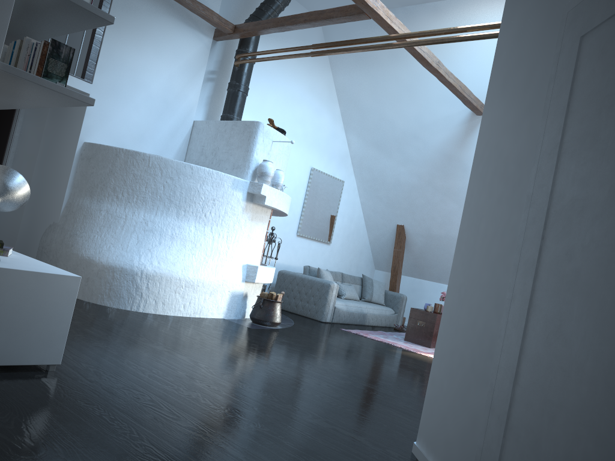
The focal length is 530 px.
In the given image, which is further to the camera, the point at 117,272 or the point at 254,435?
the point at 117,272

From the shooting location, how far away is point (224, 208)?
595cm

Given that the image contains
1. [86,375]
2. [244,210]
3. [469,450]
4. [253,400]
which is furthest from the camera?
[244,210]

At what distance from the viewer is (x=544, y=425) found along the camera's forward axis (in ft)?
5.50

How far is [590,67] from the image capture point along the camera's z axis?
6.15ft

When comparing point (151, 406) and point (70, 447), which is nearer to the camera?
point (70, 447)

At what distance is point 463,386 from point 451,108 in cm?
654

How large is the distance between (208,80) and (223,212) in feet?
7.51

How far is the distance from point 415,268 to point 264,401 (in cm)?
767

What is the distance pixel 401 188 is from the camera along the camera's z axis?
9.56 metres

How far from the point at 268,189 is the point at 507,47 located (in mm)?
3815

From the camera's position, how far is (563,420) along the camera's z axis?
5.20 ft

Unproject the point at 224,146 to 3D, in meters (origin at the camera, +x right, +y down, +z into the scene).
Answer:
(-1.01, -1.02, 6.47)

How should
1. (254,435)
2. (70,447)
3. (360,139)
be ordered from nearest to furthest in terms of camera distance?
1. (70,447)
2. (254,435)
3. (360,139)

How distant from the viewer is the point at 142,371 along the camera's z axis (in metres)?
3.14

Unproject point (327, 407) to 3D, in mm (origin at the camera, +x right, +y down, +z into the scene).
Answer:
(122, 1074, 3234)

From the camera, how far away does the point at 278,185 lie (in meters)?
6.38

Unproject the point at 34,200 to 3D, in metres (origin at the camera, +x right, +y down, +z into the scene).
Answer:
(-3.18, -0.35, 6.21)

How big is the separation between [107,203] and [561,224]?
4.82 meters

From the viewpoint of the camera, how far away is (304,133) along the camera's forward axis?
887 cm

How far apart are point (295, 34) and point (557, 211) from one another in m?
7.28

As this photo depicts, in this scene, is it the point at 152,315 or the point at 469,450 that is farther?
the point at 152,315

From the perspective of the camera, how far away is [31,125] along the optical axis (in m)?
6.27
